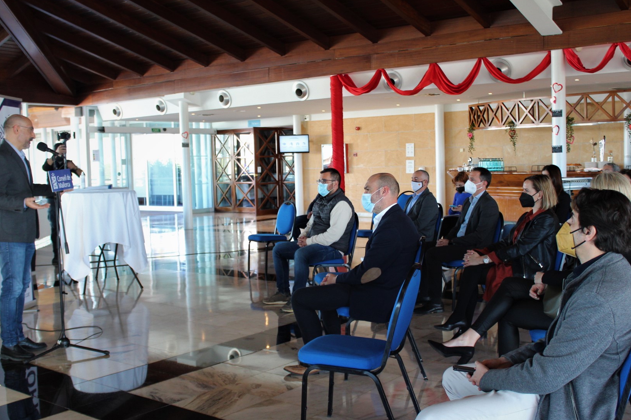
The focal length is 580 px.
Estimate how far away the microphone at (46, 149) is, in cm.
384.6
